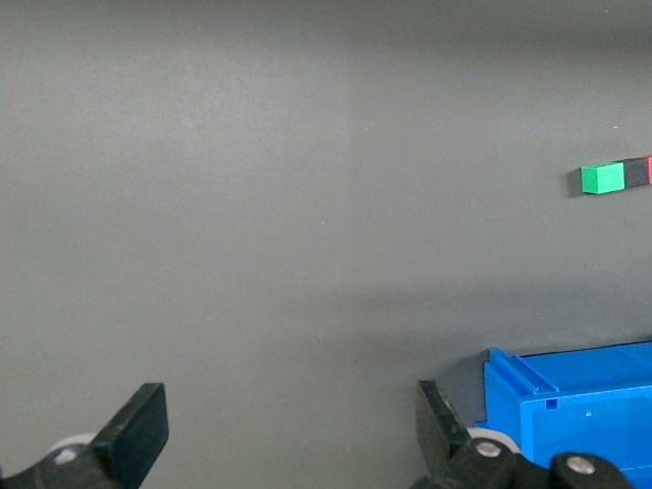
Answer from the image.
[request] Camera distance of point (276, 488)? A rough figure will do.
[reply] 64 cm
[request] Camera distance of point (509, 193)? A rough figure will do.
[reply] 59 cm
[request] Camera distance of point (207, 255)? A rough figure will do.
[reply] 59 cm
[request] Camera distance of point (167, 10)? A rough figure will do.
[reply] 54 cm
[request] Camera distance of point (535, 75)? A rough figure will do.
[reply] 57 cm
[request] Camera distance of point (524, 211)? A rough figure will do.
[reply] 60 cm
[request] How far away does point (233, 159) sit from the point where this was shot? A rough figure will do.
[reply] 57 cm
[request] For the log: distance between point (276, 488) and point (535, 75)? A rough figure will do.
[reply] 70 cm
